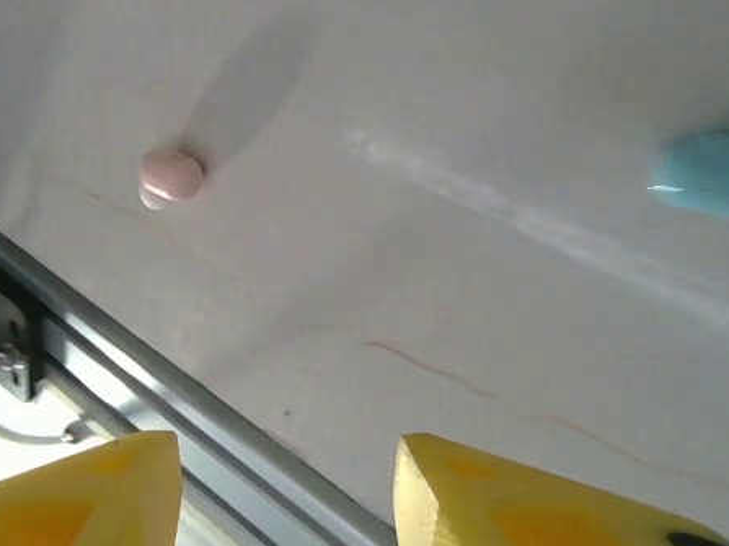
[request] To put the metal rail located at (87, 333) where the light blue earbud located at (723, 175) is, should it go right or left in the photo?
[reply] right
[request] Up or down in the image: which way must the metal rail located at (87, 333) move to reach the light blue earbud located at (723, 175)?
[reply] up
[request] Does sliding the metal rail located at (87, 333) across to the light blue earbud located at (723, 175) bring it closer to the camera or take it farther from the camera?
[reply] closer
